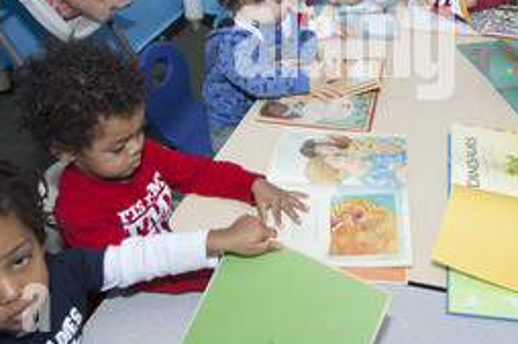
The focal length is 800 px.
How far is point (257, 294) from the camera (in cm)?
89.5
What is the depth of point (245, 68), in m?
1.345
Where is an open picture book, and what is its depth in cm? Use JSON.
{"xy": [514, 231], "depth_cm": 100.1}
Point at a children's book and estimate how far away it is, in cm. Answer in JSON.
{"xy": [284, 308], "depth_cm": 87.5}
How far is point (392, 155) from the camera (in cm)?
116.9
